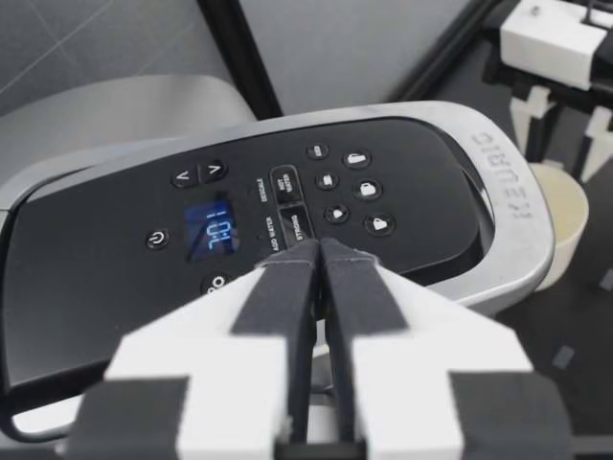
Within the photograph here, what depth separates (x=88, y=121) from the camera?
10.89 inches

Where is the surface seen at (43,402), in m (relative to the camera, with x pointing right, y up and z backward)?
(-0.093, -0.058, -0.201)

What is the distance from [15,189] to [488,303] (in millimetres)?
195

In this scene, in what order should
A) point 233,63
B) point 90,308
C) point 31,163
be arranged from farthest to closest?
point 233,63
point 31,163
point 90,308

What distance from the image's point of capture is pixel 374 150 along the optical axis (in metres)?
0.233

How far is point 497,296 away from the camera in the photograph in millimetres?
204

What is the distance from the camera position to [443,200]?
219 millimetres

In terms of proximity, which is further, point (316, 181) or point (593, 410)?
point (593, 410)

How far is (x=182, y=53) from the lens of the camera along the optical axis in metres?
0.406

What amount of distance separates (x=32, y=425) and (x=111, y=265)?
58 millimetres

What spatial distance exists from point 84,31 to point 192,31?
0.077 meters

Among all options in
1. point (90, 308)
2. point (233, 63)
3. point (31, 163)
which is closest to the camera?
point (90, 308)

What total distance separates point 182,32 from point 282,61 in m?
0.090

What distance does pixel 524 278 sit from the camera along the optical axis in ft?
0.674

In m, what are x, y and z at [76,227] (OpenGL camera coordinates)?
(-0.094, 0.000, -0.231)

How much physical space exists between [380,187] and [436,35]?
17.91 inches

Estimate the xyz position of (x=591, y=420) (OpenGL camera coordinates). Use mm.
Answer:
(190, -139, -437)

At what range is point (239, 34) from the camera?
411mm

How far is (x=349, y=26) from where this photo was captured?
511 millimetres

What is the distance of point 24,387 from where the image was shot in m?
0.200

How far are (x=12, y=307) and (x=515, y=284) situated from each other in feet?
0.574

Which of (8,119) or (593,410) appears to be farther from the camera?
(593,410)

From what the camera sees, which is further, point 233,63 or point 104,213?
point 233,63
